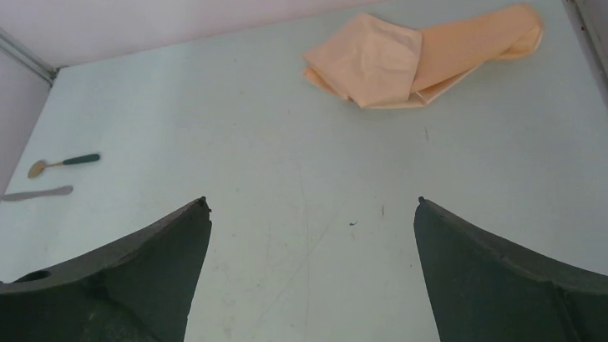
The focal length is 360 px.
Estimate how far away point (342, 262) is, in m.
0.499
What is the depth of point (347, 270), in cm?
49.3
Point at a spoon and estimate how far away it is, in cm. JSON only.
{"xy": [88, 158], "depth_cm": 71.9}
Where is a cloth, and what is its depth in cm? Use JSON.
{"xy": [386, 65], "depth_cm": 59.2}
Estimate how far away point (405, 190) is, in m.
0.522
